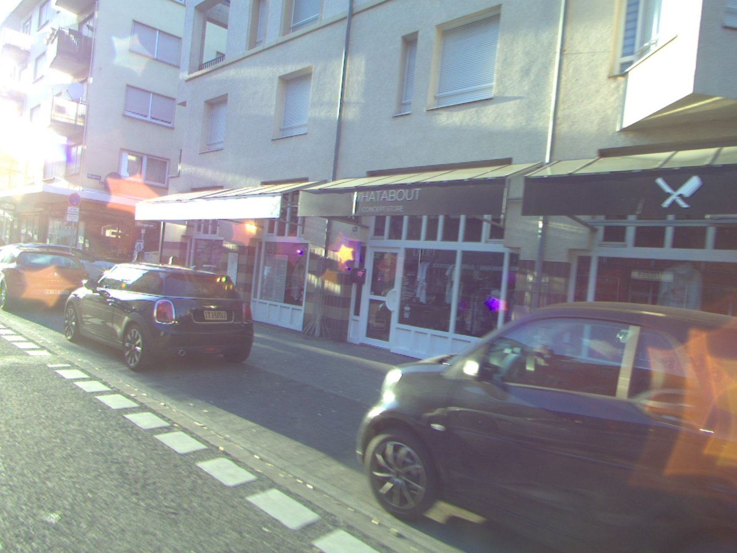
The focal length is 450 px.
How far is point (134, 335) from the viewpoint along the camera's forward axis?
21.0 ft

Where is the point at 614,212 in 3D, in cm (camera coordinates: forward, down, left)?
(544, -76, -304)

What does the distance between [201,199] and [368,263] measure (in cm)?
625

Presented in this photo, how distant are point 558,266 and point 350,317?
16.1ft

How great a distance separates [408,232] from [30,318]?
9.16 meters

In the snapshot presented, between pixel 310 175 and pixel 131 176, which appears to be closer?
pixel 310 175

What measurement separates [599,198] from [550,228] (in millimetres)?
1681

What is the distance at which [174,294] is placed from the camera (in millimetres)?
6577

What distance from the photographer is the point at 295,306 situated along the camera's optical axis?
13.9 meters

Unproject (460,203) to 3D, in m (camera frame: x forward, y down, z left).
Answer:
(6.89, -1.06, -1.41)

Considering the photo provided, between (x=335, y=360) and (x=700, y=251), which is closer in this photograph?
(x=700, y=251)

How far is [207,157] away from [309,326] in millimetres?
7236

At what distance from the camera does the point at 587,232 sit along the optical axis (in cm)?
683

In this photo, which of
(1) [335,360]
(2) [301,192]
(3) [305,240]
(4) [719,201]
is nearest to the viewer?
(4) [719,201]

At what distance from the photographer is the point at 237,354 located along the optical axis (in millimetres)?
6877

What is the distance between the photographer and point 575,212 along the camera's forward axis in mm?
5735

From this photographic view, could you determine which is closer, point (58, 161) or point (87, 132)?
point (87, 132)

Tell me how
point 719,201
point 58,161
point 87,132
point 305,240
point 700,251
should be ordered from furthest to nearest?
1. point 58,161
2. point 87,132
3. point 305,240
4. point 700,251
5. point 719,201

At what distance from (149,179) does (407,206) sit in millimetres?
20935

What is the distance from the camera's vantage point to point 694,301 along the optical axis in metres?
6.19

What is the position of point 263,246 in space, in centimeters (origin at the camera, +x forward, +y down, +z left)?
(1294, -80, 291)

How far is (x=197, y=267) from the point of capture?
55.5 feet

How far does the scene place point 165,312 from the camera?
620 cm
